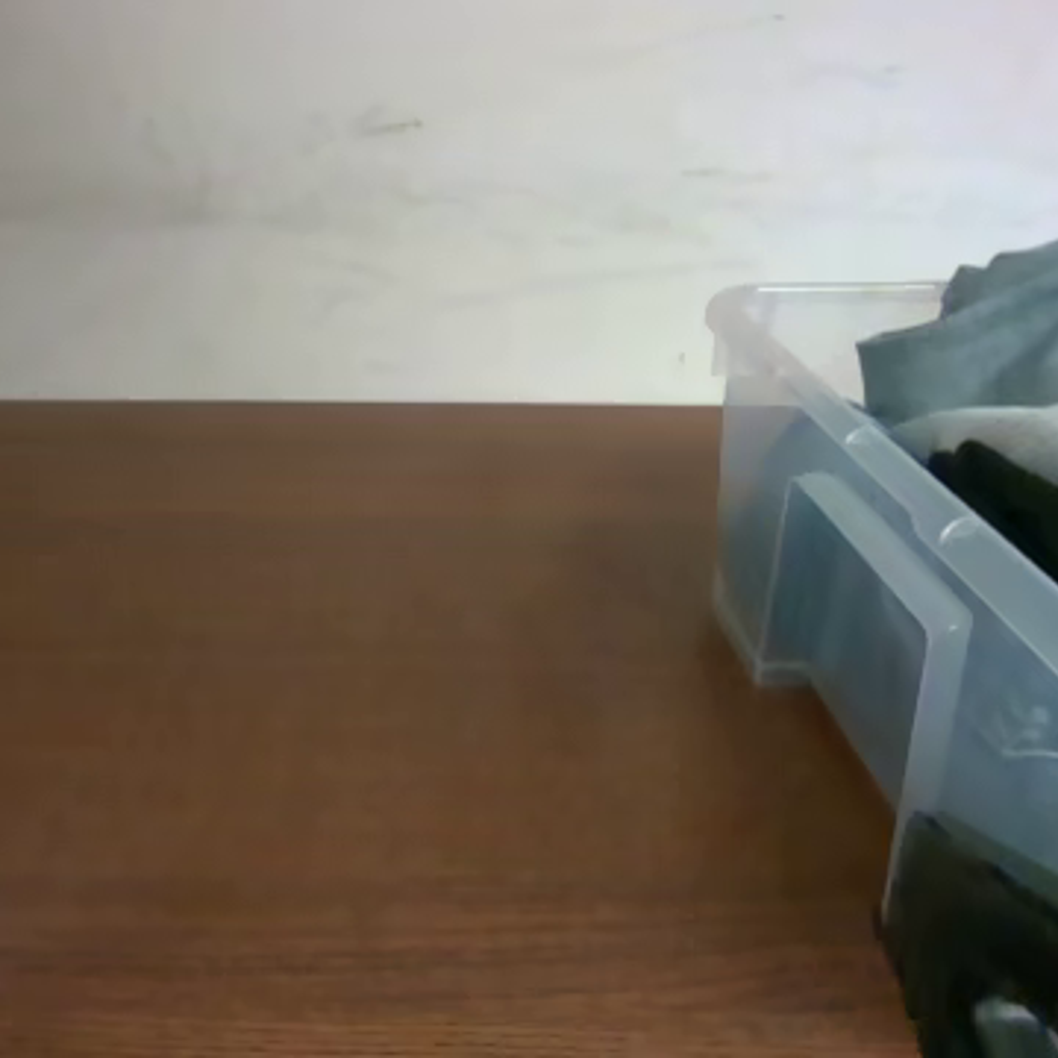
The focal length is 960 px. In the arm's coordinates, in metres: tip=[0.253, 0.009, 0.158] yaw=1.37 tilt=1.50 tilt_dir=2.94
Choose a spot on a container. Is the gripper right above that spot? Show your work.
Container: pixel (1018, 730)
Going straight down, the gripper lands: below the image
Error right in the image: about 0.146 m
Error up in the image: about 0.117 m
Image right, in the arm's axes = (cos(yaw), sin(yaw)) = (cos(1.37), sin(1.37)) = (0.199, 0.980)
Image up, in the arm's axes = (-sin(yaw), cos(yaw)) = (-0.980, 0.199)
Move = error right * image right + error up * image up = 0.146 * (0.199, 0.980) + 0.117 * (-0.980, 0.199) = (-0.086, 0.166) m
Target = tip + move = (0.253, 0.009) + (-0.086, 0.166) = (0.167, 0.175) m
Distance to move = sqrt((-0.086)^2 + 0.166^2) = 0.187 m
Lined up (within 0.02 m)? 0.187 >= 0.02, so no
